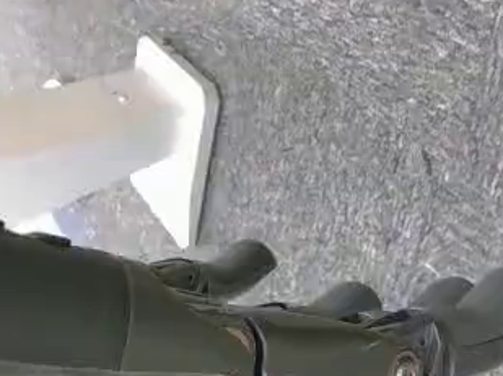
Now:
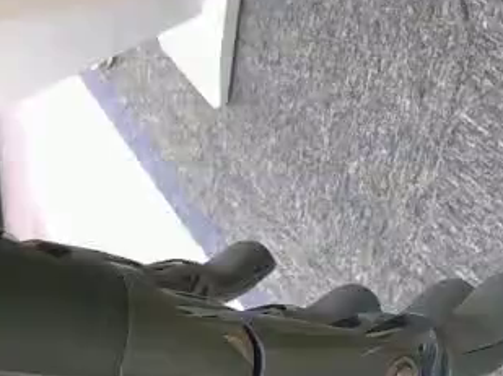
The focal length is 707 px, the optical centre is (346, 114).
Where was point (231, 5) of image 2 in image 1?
[203, 150]
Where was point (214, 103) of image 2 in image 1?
[182, 243]
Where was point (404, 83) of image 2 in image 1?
[370, 231]
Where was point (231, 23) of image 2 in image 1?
[203, 167]
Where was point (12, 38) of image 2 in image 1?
out of view
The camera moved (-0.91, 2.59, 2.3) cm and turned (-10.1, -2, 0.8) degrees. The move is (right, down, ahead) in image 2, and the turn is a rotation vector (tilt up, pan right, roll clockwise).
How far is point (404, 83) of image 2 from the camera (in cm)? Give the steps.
Same point in image 1: (370, 231)
Lens distortion: small
With the camera's turn undone = (370, 231) rotated by (10.1, 2, -0.8) degrees = (395, 105)
Disparity in y = 105 − 83 = 22 px
Pixels from centre = 105 − 114 = -9 px
Depth = (focal length × move down − pixels from centre × move ahead) ÷ disparity = (707 × 2.59 − (-9) × 2.3) ÷ 22 = (1831.13 − (-20.7)) ÷ 22 = 1851.83 ÷ 22 = 84.2 cm
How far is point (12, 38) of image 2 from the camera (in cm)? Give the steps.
Same point in image 1: out of view, so can't triangulate
Depth by eye ≈ 94.6 cm
